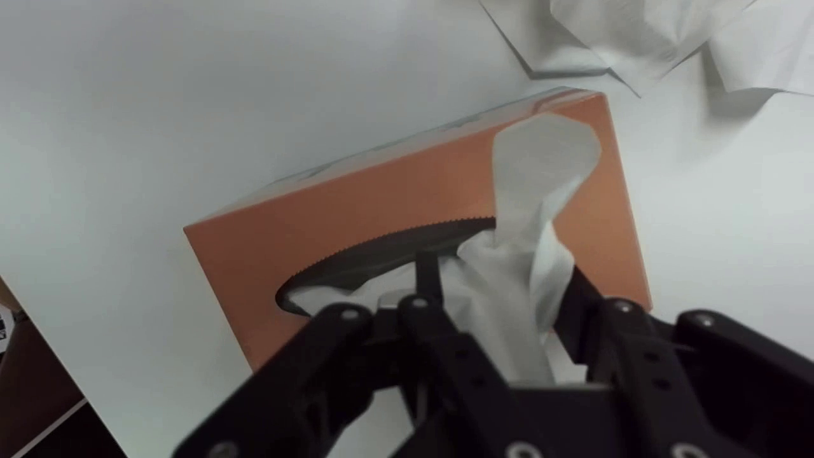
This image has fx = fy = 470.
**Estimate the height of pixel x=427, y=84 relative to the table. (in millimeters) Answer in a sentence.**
Relative to the table, the height of pixel x=427, y=84 is 0 mm.

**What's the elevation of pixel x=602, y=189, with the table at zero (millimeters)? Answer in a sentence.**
Measured up from the table, pixel x=602, y=189 is at 124 mm.

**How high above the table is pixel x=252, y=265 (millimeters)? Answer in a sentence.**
Relative to the table, the height of pixel x=252, y=265 is 129 mm.

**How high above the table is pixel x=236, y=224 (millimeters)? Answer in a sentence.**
Measured up from the table, pixel x=236, y=224 is at 129 mm.

